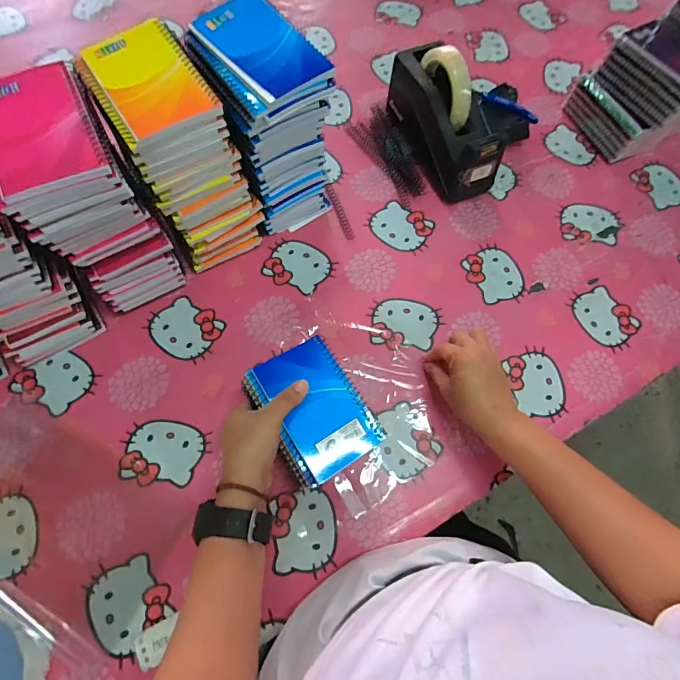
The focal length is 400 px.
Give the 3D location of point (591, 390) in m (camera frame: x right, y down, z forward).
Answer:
(0.311, 0.062, 0.492)

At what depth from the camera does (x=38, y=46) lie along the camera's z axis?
2.145 feet

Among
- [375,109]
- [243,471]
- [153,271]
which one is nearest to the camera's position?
[243,471]

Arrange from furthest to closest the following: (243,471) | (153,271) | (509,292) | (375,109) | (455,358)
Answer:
(375,109)
(509,292)
(153,271)
(455,358)
(243,471)

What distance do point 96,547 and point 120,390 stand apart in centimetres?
16.2

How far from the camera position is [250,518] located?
32.6 centimetres

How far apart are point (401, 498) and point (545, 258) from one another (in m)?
0.377

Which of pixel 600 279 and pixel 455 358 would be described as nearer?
pixel 455 358

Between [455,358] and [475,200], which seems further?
[475,200]

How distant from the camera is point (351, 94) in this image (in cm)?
64.9

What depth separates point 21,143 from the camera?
12.94 inches

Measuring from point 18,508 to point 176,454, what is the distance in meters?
0.165

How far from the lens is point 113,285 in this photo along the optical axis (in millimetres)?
449

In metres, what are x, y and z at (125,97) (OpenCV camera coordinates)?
(-0.190, -0.216, 0.354)

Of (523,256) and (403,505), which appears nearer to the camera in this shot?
(403,505)

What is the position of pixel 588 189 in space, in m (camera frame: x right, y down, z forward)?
(0.375, -0.227, 0.601)

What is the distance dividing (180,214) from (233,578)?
35.2cm

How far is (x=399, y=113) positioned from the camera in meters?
0.595

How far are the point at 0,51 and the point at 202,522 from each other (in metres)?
0.825

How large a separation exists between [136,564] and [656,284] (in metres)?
0.725

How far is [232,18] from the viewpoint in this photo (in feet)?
1.291

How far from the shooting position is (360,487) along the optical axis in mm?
440

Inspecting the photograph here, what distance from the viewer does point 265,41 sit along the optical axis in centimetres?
38.7
